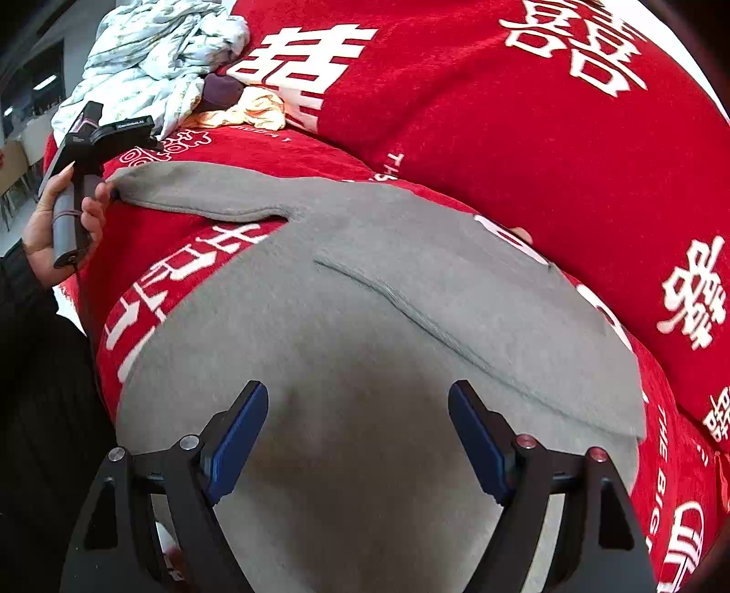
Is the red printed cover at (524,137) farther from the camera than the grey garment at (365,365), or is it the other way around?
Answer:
The red printed cover is more distant.
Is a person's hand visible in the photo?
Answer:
Yes, a hand is visible.
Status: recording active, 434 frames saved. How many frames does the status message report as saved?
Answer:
The status message reports 434 frames saved.
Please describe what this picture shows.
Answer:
A grey garment is spread out on a red surface with white printed characters, while a hand at the left holds a handheld device and two gripper jaws extend in from the bottom.
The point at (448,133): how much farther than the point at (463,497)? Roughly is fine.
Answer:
by 22 cm
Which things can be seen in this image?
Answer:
The image shows a grey garment, a red fabric cover with white print, a crumpled light patterned cloth, a small orange cloth, a dark cloth, a hand holding a handheld device, and a pair of gripper jaws.
